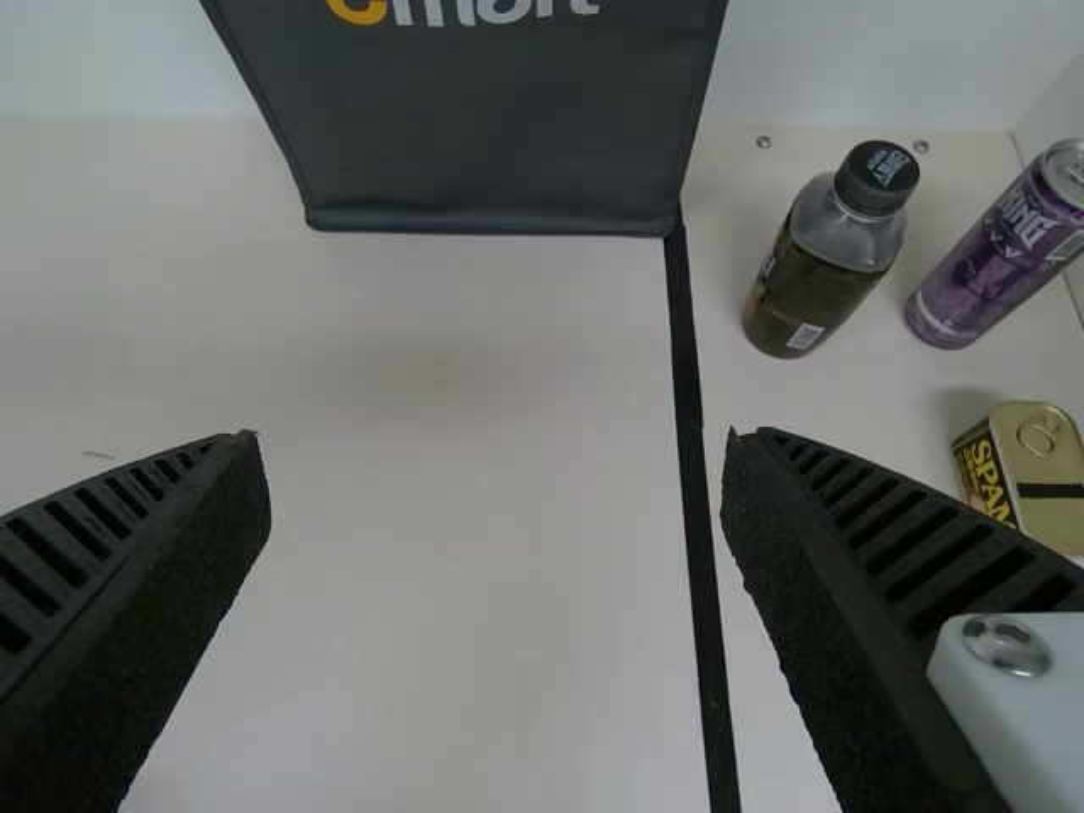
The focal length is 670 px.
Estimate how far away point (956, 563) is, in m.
0.075
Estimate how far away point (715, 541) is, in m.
0.438
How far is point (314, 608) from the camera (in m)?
0.417
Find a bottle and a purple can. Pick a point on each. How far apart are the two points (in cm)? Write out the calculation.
Bottle: pixel (840, 236), depth ≈ 38.2 cm
Purple can: pixel (1028, 236), depth ≈ 39.3 cm
Difference across the image ≈ 11.8 cm
Depth difference = 39.3 - 38.2 = 1.1 cm
Distance = √(difference across the image² + depth difference²) = √(11.8² + 1.1²) = 11.9 cm
